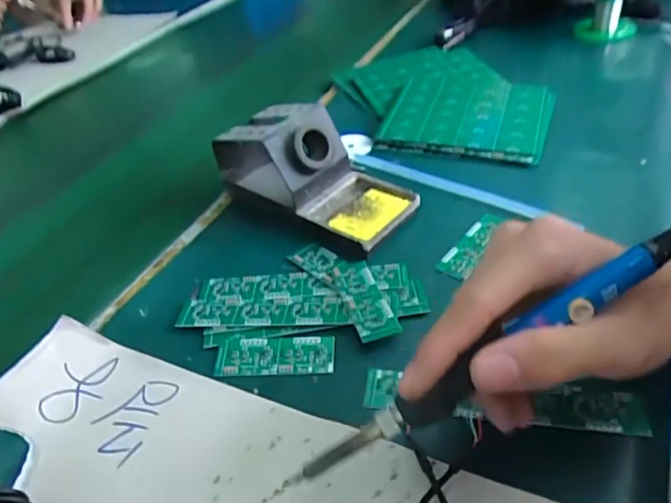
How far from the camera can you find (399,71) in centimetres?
61.8

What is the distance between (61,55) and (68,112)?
0.18m

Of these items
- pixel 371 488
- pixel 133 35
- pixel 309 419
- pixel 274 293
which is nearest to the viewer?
pixel 371 488

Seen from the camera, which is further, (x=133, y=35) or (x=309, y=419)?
(x=133, y=35)

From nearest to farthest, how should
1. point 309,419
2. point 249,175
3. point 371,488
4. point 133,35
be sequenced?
point 371,488
point 309,419
point 249,175
point 133,35

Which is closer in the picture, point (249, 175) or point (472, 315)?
point (472, 315)

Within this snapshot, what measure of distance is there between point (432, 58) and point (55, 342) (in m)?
0.50

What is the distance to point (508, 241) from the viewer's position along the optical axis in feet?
0.76

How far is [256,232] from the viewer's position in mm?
425

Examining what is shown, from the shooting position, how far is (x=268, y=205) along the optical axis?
436 mm

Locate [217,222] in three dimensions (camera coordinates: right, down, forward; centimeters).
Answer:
(-9.9, -2.4, 44.7)

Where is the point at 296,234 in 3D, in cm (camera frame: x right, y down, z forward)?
(-3.0, -1.3, 40.9)

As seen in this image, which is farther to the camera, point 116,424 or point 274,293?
point 274,293

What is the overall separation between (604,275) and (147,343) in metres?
0.27

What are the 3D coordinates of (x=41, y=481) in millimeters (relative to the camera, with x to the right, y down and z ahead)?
(-154, 121, 279)

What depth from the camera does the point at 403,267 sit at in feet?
1.23

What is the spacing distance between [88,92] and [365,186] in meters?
0.75

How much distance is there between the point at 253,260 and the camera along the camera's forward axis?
1.316 ft

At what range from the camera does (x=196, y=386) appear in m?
0.32

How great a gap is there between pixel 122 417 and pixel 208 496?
0.08 meters

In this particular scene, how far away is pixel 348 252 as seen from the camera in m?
0.39

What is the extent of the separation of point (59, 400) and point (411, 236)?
0.26 metres

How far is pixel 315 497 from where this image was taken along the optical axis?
0.26 meters
